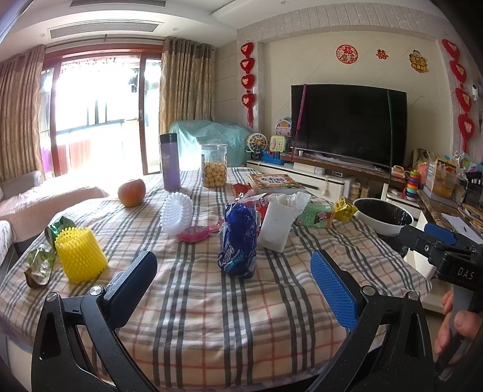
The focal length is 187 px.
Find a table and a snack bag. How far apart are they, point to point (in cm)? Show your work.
Table: at (212, 317), depth ~ 19.3 cm
Snack bag: at (238, 240), depth ~ 24.7 cm
Difference in the image plane ~ 9.5 cm
Depth difference = 24.7 - 19.3 = 5.4 cm
Total distance = sqrt(difference in the image plane**2 + depth difference**2) = sqrt(9.5**2 + 5.4**2) = 10.9 cm
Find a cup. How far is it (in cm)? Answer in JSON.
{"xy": [278, 224], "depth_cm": 30.9}
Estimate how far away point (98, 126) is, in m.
2.815
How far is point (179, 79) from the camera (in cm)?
225.6
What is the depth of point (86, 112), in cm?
252.6
